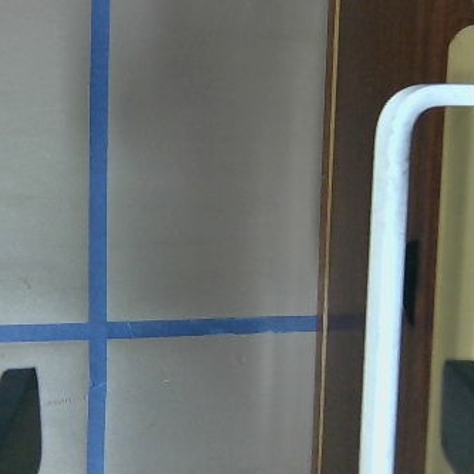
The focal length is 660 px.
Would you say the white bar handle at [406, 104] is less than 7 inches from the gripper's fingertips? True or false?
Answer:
True
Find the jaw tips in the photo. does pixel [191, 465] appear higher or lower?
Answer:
Lower
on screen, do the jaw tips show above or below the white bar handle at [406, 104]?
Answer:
Below
